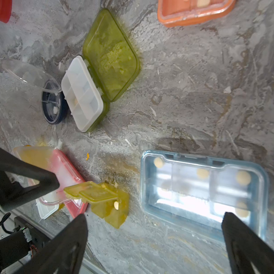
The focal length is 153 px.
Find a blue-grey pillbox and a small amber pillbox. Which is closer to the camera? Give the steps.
Blue-grey pillbox: at (204, 190), depth ≈ 15.0 cm
Small amber pillbox: at (112, 208), depth ≈ 20.5 cm
Depths: 15.0 < 20.5
Closer: blue-grey pillbox
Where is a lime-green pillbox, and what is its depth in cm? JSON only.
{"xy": [112, 54], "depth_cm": 20.8}
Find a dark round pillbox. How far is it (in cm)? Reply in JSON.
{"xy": [53, 106], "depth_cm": 26.8}
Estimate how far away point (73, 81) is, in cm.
22.8
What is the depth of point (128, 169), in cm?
21.1
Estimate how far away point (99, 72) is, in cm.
22.4
